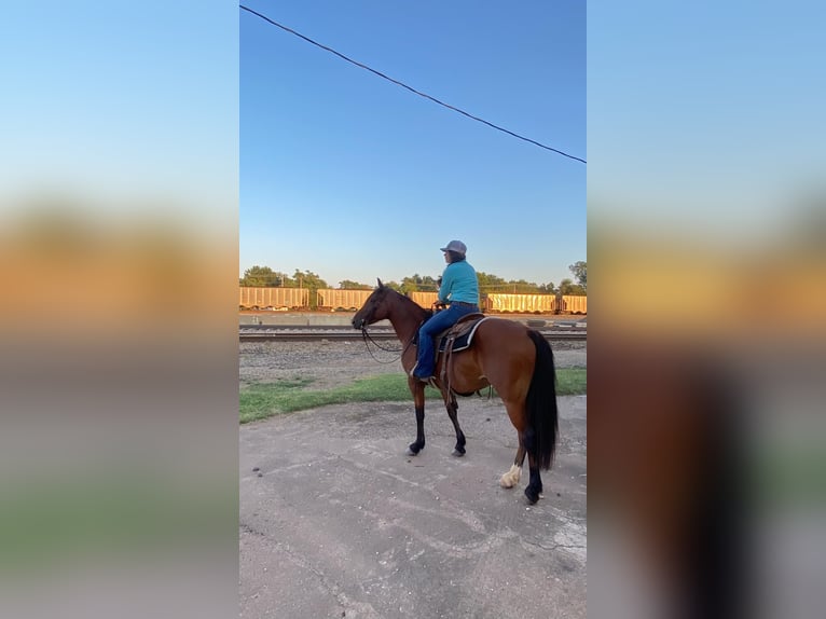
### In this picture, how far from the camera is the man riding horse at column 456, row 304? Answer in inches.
Around 180.0in

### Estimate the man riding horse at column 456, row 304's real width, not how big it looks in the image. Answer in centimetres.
Around 44.2cm

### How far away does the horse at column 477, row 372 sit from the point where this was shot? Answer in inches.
Around 166.0in

